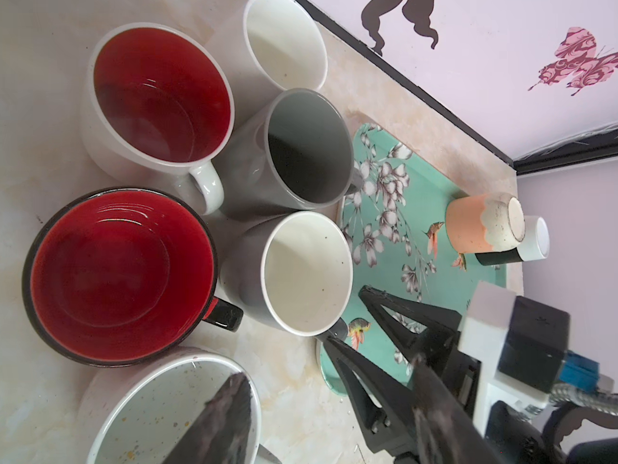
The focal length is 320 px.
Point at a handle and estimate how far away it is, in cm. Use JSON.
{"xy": [204, 172], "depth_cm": 21.5}
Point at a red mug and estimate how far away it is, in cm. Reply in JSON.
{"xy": [121, 266], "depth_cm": 23.6}
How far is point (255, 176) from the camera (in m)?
0.217
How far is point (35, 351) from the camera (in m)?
0.204
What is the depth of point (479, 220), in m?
0.498
